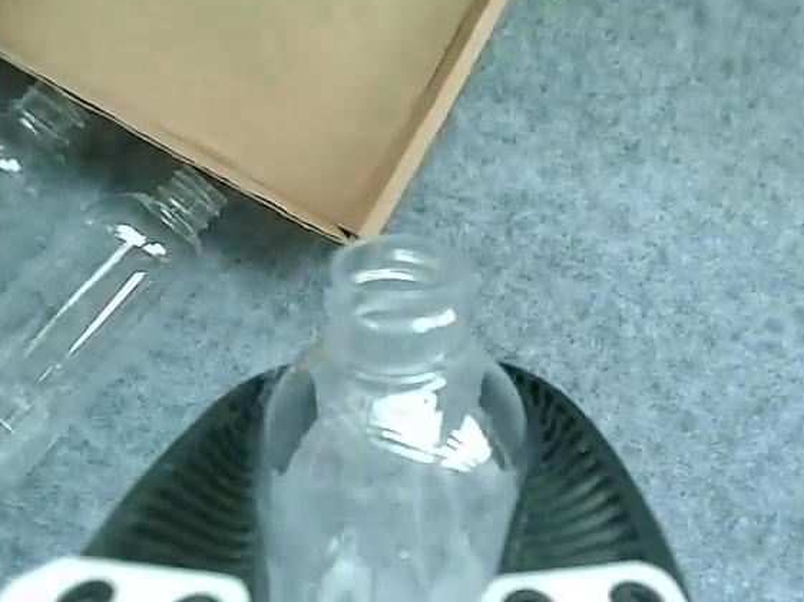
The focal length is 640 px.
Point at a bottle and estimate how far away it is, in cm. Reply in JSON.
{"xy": [26, 361], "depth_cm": 22.3}
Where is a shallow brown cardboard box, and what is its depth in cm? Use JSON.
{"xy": [291, 56], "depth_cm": 23.1}
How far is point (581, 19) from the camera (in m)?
0.247
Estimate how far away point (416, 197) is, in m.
0.240
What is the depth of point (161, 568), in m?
0.075
